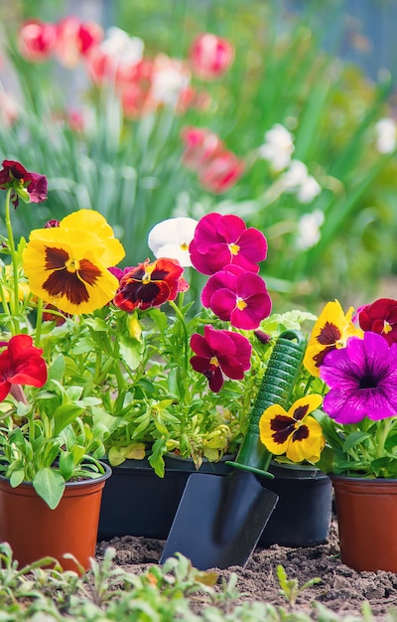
[request] Check: the black plastic pot located at (164,496) nearer than 200 centimetres to camera?
[reply] yep
[request] Could you tell me how far apart the potted pansy plant located at (192,365) and the green trowel handle located at (271,396) really are? No need to be exact.
[reply] 7 centimetres
[request] What is the depth value of the garden trowel located at (241,492)? No need to be exact.
[reply] 109 centimetres
[request] how far away is the potted pansy plant located at (192,365) from the camera in this shot
No need to be exact.
[reply] 108 centimetres
